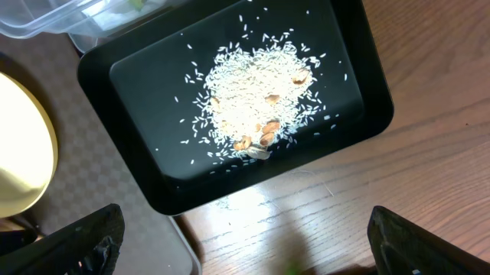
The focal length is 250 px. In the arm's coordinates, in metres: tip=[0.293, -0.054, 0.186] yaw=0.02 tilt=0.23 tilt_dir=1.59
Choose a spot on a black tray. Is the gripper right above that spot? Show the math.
Black tray: at (133, 69)
Going straight down, the gripper lands at: (243, 133)
Error right in the picture ~ -0.121 m
Error up in the picture ~ 0.070 m
Picture right, in the arm's axes = (cos(yaw), sin(yaw)) = (cos(0.02), sin(0.02)) = (1.000, 0.020)
Picture up, in the arm's axes = (-sin(yaw), cos(yaw)) = (-0.020, 1.000)
Move = error right * picture right + error up * picture up = -0.121 * (1.000, 0.020) + 0.070 * (-0.020, 1.000) = (-0.122, 0.068) m
Target = tip + move = (0.293, -0.054) + (-0.122, 0.068) = (0.171, 0.014) m
Distance to move = sqrt((-0.122)**2 + 0.068**2) = 0.140 m
Lined up (within 0.02 m)? 0.140 >= 0.02, so no
